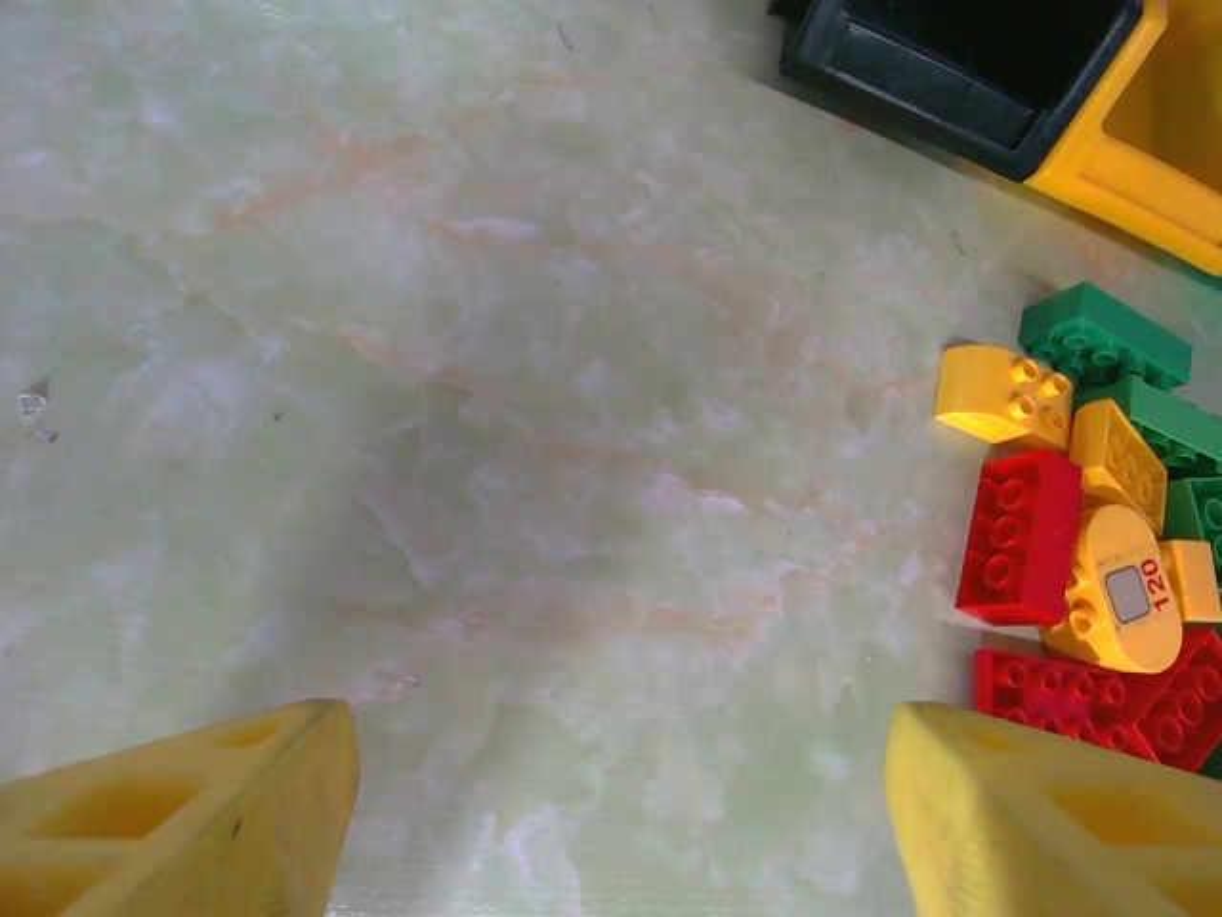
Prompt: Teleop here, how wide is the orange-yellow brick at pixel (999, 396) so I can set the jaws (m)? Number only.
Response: 0.036

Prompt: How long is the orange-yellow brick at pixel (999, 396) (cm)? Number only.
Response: 5.5

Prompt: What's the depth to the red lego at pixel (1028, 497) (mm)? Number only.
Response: 284

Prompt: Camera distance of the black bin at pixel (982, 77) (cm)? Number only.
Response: 29.5

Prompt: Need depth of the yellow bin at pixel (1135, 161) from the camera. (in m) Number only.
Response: 0.316

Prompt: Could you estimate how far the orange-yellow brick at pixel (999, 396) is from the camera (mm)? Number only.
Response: 297

